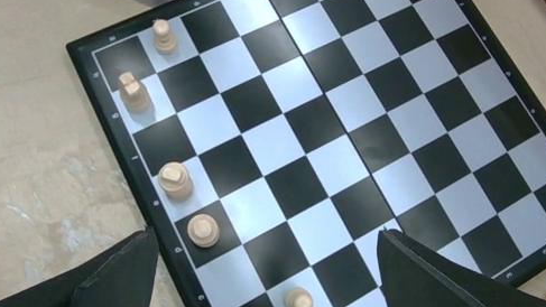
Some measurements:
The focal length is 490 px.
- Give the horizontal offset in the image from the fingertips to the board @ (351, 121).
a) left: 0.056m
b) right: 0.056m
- b
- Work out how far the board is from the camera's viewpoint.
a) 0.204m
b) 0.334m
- b
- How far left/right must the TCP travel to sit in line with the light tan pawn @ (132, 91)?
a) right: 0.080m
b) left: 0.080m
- b
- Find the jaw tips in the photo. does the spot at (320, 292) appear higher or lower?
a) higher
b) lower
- b
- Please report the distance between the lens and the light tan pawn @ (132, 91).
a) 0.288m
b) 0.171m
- a
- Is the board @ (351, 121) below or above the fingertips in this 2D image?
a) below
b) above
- b
